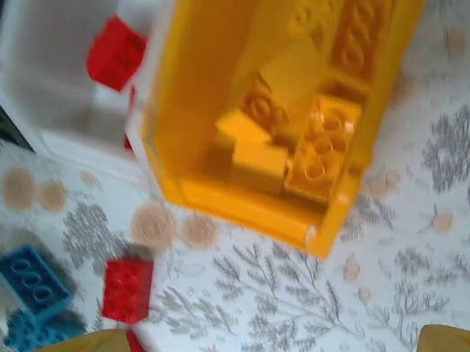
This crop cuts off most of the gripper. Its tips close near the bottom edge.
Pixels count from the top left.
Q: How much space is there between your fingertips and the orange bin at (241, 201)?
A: 0.134 m
